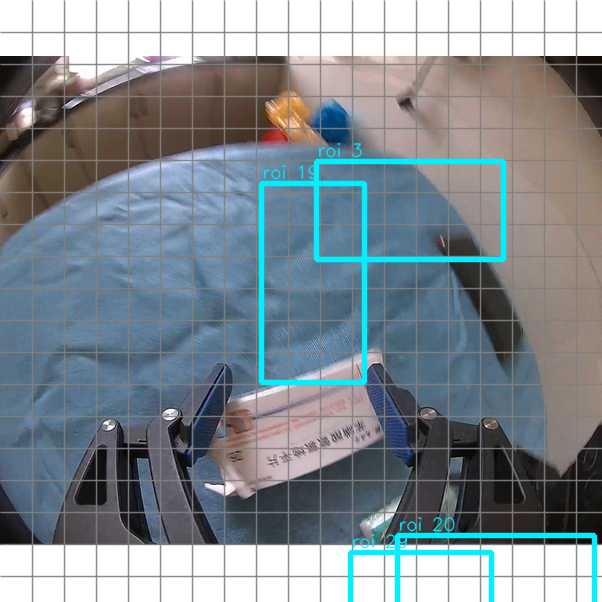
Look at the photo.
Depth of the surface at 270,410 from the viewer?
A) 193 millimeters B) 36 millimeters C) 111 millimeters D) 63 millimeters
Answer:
C) 111 millimeters
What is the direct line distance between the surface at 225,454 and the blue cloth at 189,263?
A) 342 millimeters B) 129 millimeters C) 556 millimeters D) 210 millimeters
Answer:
B) 129 millimeters
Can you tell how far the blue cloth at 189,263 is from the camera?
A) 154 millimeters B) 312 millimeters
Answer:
A) 154 millimeters
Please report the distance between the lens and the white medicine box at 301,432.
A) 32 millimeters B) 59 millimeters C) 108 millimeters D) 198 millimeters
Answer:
C) 108 millimeters
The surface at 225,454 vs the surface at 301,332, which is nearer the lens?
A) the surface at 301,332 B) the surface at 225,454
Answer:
B) the surface at 225,454
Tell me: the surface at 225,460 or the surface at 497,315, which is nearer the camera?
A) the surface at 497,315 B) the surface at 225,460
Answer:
B) the surface at 225,460
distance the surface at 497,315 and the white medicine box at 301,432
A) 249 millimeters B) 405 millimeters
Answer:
A) 249 millimeters
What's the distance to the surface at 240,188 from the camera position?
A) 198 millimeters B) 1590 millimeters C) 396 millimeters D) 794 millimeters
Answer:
A) 198 millimeters
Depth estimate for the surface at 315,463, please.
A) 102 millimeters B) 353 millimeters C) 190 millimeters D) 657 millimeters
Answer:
A) 102 millimeters
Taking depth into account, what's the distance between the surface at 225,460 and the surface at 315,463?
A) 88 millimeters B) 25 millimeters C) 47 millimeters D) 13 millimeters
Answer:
C) 47 millimeters
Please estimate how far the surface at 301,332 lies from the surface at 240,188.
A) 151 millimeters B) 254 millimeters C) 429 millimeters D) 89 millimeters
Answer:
A) 151 millimeters
